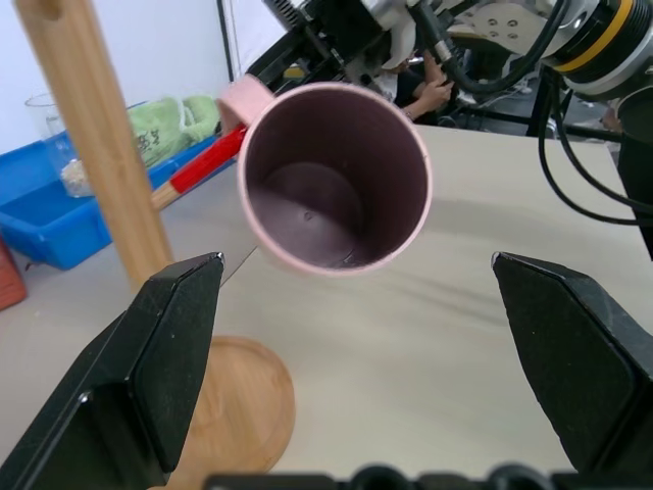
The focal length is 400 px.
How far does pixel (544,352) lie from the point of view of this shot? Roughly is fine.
0.08 meters.

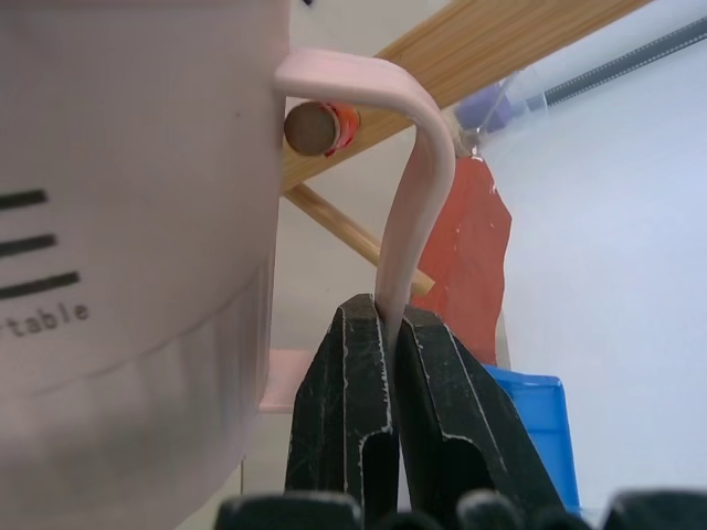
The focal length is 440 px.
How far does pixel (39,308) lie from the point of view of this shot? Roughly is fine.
0.06 meters.

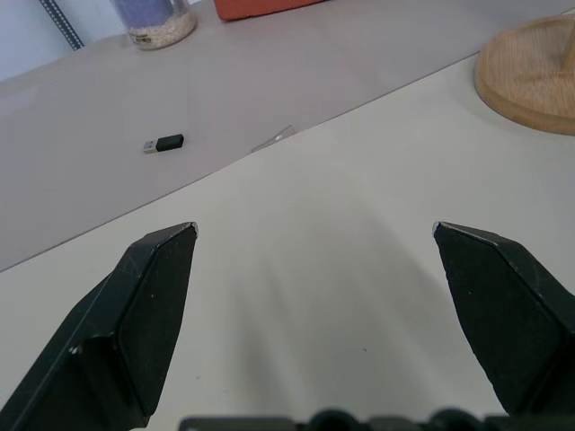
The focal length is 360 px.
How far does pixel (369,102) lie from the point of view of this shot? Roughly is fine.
0.27 meters.

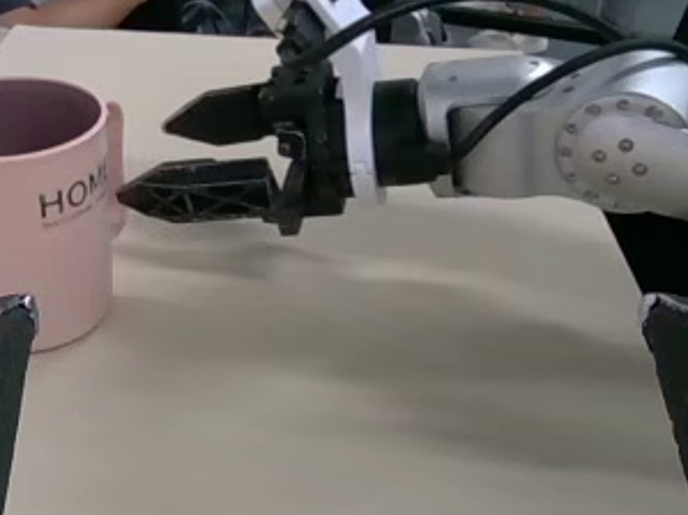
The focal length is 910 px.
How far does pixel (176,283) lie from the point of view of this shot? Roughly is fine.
0.43 meters.

